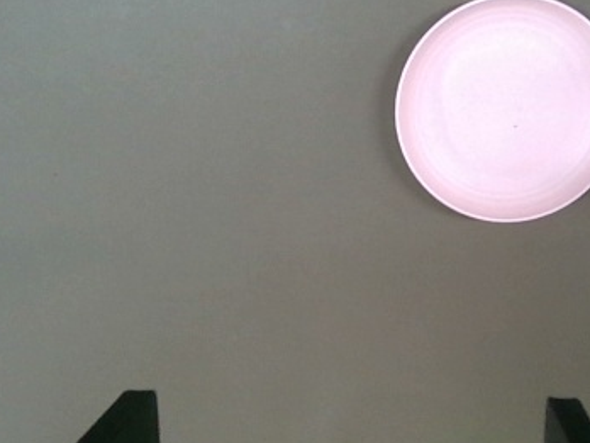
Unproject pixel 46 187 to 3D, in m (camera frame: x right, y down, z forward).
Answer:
(-0.234, -0.034, 0.668)

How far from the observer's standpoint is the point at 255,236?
2.120 ft

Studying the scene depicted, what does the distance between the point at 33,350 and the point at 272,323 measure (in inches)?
10.00

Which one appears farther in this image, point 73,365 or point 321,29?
point 73,365

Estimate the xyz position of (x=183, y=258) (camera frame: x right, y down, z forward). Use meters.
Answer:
(-0.106, 0.036, 0.667)

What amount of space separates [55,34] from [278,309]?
327mm

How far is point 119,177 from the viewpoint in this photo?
0.651 meters

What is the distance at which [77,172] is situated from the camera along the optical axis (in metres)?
0.657

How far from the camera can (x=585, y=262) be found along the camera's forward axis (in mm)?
594

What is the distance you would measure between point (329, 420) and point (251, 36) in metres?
0.394

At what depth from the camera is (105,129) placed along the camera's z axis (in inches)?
25.12

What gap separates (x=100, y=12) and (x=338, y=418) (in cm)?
45.5

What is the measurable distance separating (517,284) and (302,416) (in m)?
0.264

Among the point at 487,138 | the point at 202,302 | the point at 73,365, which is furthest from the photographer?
the point at 73,365

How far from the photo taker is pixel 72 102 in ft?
2.083

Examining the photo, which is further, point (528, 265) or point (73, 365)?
point (73, 365)

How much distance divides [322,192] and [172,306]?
0.642 feet

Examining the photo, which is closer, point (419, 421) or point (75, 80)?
point (75, 80)

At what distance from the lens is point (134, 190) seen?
2.141ft

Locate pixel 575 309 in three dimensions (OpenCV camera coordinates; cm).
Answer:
(27.2, 8.6, 61.0)

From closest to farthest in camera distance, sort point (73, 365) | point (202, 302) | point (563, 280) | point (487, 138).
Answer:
1. point (487, 138)
2. point (563, 280)
3. point (202, 302)
4. point (73, 365)

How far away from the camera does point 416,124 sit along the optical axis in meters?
0.567

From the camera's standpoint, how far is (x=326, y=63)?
58.1cm
